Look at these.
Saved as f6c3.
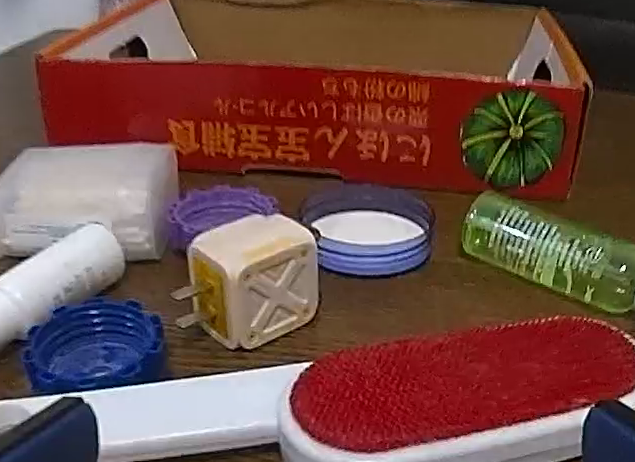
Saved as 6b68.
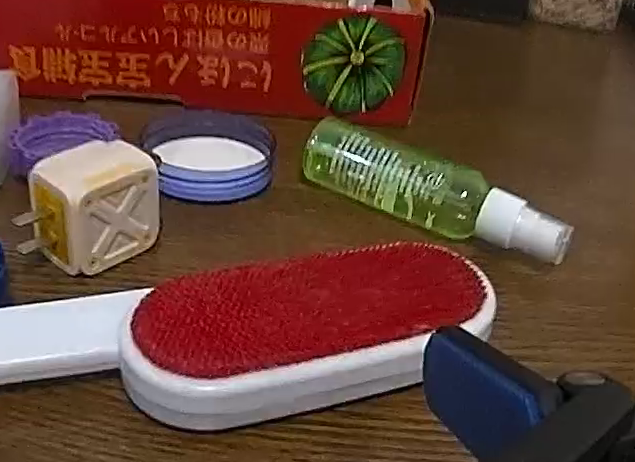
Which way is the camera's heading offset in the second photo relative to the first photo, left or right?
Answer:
right
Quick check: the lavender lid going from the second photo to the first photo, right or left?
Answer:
right
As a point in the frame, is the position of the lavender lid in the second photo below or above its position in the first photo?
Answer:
above
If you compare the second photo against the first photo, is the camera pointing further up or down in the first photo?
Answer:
up
